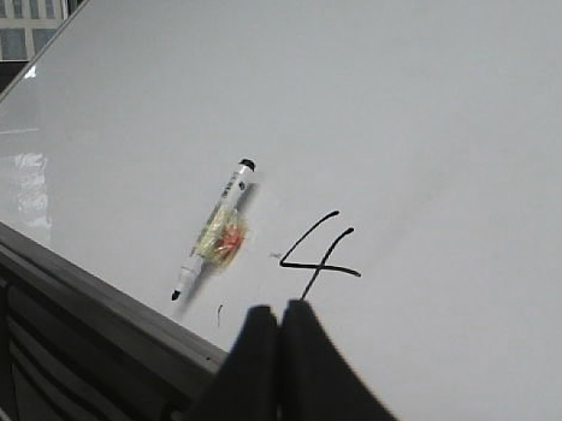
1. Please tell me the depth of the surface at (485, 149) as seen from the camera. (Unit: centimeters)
40
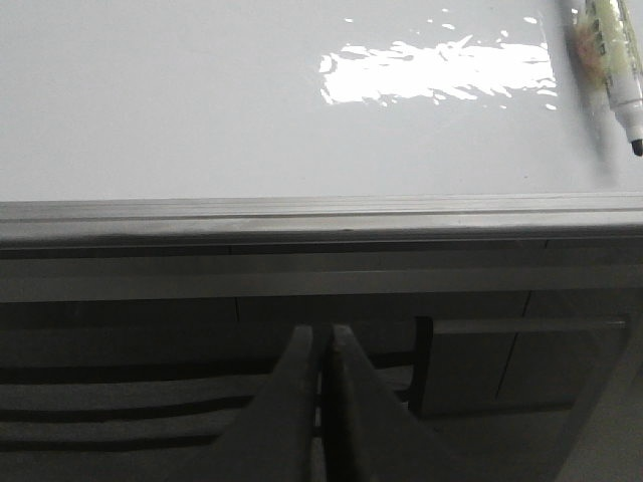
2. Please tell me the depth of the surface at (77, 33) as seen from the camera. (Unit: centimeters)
26
